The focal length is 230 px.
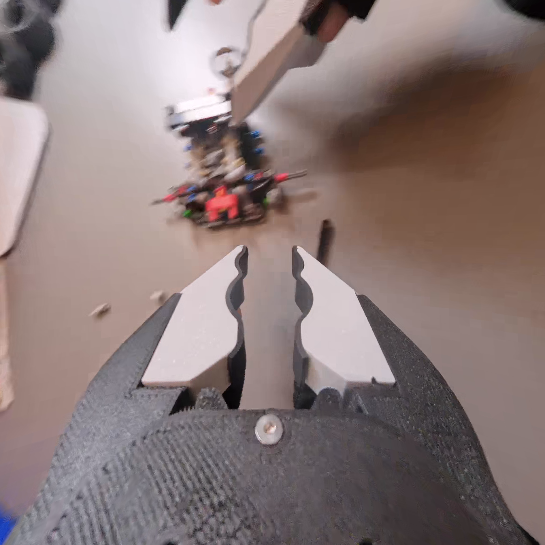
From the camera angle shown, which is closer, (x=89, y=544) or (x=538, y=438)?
(x=89, y=544)

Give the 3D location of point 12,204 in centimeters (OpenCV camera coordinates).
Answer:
(-26.7, -7.1, 23.6)

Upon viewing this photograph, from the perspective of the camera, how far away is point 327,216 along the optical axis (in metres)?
0.193

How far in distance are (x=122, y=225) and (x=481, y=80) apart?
32.6cm

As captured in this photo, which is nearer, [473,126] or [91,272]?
[473,126]

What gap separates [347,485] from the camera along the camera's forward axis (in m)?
0.043

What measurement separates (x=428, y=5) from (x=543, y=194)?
0.575 ft

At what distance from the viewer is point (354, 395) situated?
6.2 centimetres

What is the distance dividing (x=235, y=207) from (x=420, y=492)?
17.2 centimetres

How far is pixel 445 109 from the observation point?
0.182m

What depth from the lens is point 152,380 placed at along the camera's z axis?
6.4 centimetres

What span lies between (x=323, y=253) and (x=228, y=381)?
139 mm

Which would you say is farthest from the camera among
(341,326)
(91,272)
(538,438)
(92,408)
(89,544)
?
(91,272)

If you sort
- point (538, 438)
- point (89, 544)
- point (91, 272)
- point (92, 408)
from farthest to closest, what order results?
1. point (91, 272)
2. point (538, 438)
3. point (92, 408)
4. point (89, 544)

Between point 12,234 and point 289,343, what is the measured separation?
299mm

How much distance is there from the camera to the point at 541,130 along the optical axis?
172 mm

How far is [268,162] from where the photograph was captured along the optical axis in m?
0.202

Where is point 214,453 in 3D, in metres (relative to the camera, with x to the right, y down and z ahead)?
(-0.012, 0.036, 0.047)

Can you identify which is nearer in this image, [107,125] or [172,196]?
[172,196]

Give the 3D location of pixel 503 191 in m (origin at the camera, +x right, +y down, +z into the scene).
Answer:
(0.173, -0.061, 0.174)

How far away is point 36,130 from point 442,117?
0.380 m

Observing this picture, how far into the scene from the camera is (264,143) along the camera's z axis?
204mm

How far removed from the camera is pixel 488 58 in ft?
0.587
